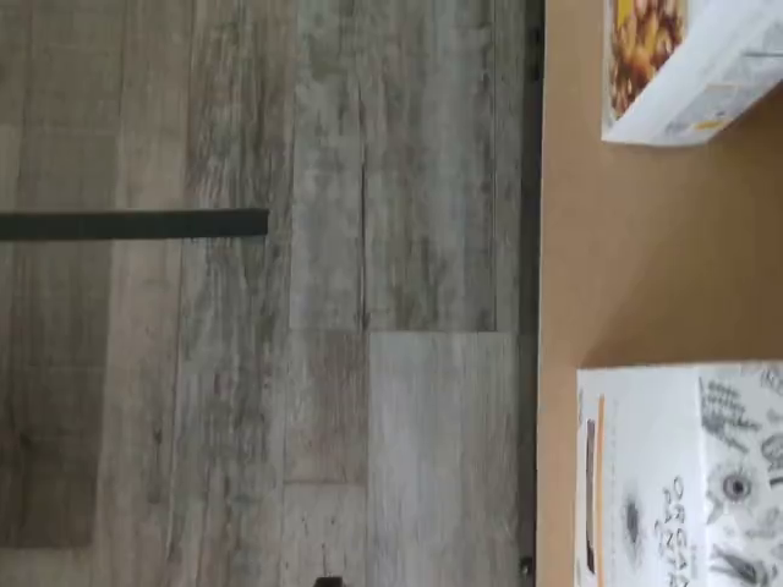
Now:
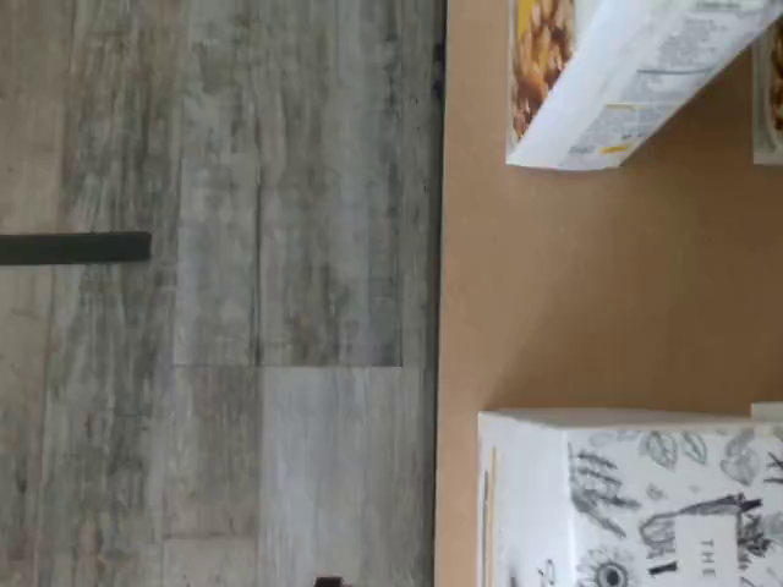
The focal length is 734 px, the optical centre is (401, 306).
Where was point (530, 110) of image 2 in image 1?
[632, 90]
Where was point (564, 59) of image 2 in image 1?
[674, 43]
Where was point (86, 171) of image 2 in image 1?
[208, 153]
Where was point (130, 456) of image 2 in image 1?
[253, 410]
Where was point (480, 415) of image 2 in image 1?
[579, 372]
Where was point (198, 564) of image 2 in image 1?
[315, 507]
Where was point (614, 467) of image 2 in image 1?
[738, 396]
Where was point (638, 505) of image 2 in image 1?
[758, 427]
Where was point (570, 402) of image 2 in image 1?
[663, 361]
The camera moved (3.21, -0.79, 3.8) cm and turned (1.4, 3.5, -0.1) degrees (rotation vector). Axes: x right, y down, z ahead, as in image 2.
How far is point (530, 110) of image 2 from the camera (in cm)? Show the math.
In image 1: (632, 90)
Lens distortion: small
With the camera's turn undone = (632, 90) rotated by (-1.4, -3.5, 0.1) degrees = (583, 113)
Shift in x = 583 − 530 = 53 px
Pixels from centre = 583 − 401 = 182 px
Depth = (focal length × move right − pixels from centre × move ahead) ÷ shift = (734 × 3.21 − 182 × 3.8) ÷ 53 = (2356.14 − 691.6) ÷ 53 = 1664.54 ÷ 53 = 31.4 cm
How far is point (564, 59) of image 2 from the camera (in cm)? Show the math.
In image 1: (674, 43)
Lens distortion: small
With the camera's turn undone = (674, 43) rotated by (-1.4, -3.5, 0.1) degrees = (622, 69)
Shift in x = 622 − 564 = 58 px
Pixels from centre = 622 − 401 = 221 px
Depth = (focal length × move right − pixels from centre × move ahead) ÷ shift = (734 × 3.21 − 221 × 3.8) ÷ 58 = (2356.14 − 839.8) ÷ 58 = 1516.34 ÷ 58 = 26.1 cm
